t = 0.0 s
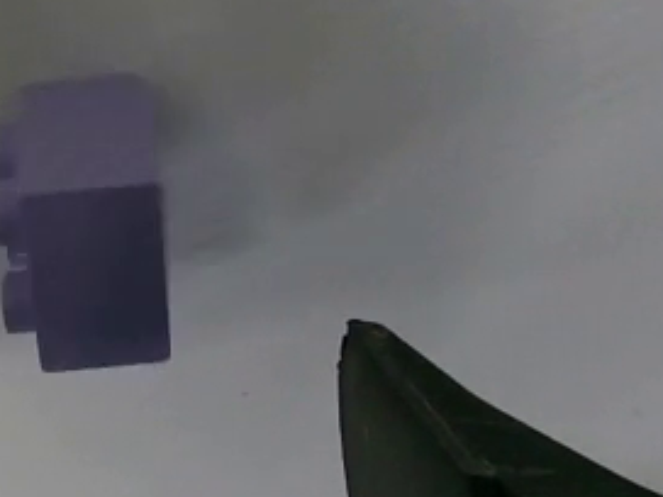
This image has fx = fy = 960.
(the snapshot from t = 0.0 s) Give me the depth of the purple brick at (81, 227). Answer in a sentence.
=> The z-distance from the camera to the purple brick at (81, 227) is 4.9 inches.
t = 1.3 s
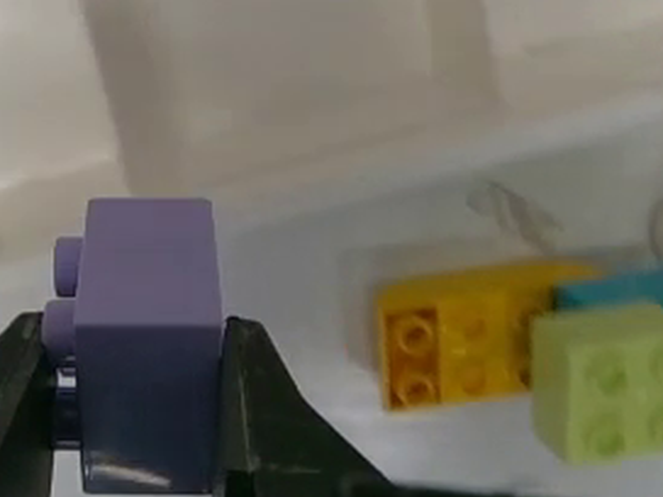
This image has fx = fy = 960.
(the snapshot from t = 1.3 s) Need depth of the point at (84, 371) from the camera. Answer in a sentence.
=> The depth of the point at (84, 371) is 4.9 inches.
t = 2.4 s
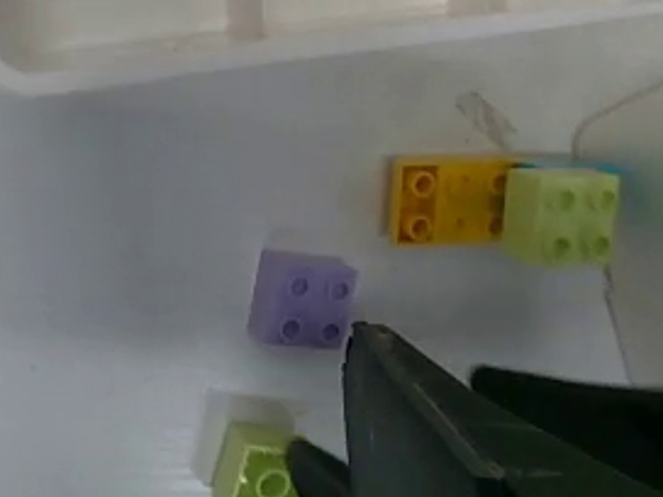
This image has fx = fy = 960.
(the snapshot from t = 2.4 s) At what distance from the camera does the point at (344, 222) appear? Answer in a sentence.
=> The point at (344, 222) sits 14.7 inches from the camera.
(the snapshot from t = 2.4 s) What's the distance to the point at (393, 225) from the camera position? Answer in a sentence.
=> In camera coordinates, the point at (393, 225) has a depth of 14.4 inches.
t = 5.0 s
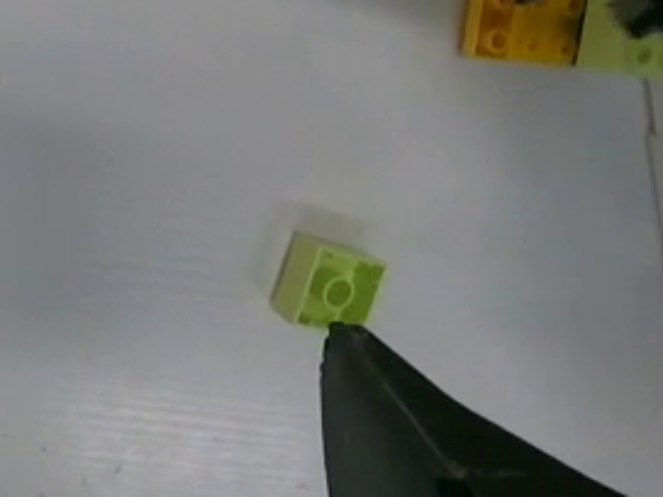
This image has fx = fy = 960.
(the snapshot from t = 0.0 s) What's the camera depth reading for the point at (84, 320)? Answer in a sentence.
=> The range from the camera to the point at (84, 320) is 5.1 inches.
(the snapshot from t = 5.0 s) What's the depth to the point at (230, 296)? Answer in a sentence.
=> The point at (230, 296) is at a depth of 14.6 inches.
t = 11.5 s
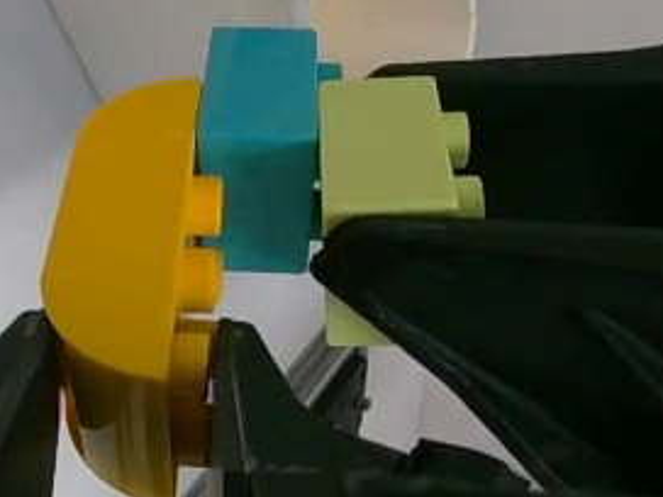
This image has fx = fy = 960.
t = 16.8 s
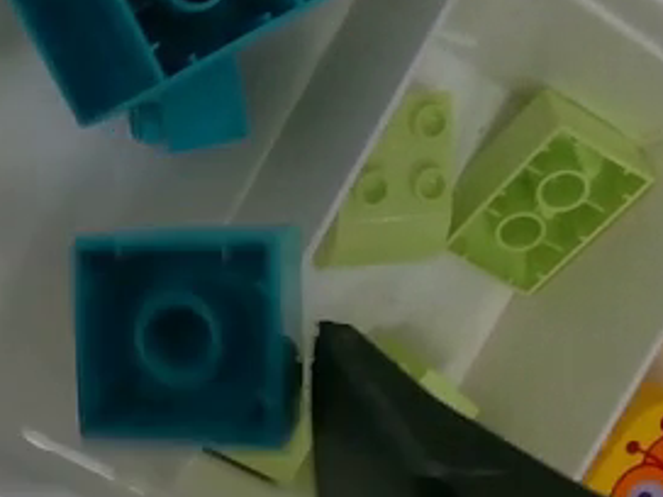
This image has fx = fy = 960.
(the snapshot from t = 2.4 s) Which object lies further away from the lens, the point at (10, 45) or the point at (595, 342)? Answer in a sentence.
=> Comparing the point at (595, 342) and the point at (10, 45), the more distant object is the point at (595, 342).
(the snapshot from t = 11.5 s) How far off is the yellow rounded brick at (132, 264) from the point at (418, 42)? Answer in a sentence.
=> In the real scene, the point at (418, 42) and the yellow rounded brick at (132, 264) are separated by 12.7 inches, point to point.
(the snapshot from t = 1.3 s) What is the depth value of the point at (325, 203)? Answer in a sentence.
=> Measured from the camera, the point at (325, 203) is 7.8 inches away.
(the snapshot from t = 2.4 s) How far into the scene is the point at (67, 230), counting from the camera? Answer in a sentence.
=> From the look of it, the point at (67, 230) is 13.0 inches from the camera.
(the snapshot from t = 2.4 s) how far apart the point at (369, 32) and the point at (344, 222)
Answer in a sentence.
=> The segment joining the point at (369, 32) and the point at (344, 222) has a length of 3.8 inches.
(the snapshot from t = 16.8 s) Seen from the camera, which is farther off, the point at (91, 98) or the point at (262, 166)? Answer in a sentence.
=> As for the point at (91, 98) and the point at (262, 166), the farther away is the point at (262, 166).
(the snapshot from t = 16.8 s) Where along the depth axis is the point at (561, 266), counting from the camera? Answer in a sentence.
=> The depth at the point at (561, 266) is 10.8 inches.
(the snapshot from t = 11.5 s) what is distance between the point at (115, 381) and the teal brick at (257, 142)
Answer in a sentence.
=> The distance separating the point at (115, 381) and the teal brick at (257, 142) is roughly 1.8 inches.
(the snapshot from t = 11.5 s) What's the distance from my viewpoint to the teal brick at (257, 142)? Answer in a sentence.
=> The depth of the teal brick at (257, 142) is 6.0 inches.
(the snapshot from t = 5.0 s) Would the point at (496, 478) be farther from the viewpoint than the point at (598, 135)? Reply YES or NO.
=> NO
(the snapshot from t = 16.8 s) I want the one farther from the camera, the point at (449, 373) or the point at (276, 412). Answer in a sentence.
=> Out of the point at (449, 373) and the point at (276, 412), the one further from the camera is the point at (449, 373).
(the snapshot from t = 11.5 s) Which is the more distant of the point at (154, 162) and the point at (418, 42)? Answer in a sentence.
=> Comparing the point at (154, 162) with the point at (418, 42), the object at greater depth is the point at (418, 42).
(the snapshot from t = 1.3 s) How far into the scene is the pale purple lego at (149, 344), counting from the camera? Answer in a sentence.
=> The pale purple lego at (149, 344) is at a depth of 4.9 inches.
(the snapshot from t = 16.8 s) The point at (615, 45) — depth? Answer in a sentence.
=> The camera sees the point at (615, 45) at a depth of 8.3 inches.
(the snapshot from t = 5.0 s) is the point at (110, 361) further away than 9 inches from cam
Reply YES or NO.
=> YES
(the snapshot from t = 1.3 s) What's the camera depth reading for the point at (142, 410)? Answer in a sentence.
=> The distance between the camera and the point at (142, 410) comes out to 5.1 inches.
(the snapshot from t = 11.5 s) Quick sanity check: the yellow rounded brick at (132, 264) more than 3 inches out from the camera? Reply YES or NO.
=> YES
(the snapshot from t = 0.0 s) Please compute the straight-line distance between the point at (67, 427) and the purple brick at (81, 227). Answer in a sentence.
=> Taking depth into account, the point at (67, 427) and the purple brick at (81, 227) are 2.9 inches apart.
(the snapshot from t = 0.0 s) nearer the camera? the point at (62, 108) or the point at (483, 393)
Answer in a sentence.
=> Depth-wise, of the point at (62, 108) and the point at (483, 393), the nearer is the point at (62, 108).
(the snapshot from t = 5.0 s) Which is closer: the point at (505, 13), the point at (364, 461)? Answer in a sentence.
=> Of the point at (505, 13) and the point at (364, 461), the lower depth value goes to the point at (364, 461).
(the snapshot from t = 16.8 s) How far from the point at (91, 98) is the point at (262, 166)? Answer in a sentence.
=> The actual distance between the point at (262, 166) and the point at (91, 98) is close to 3.4 inches.
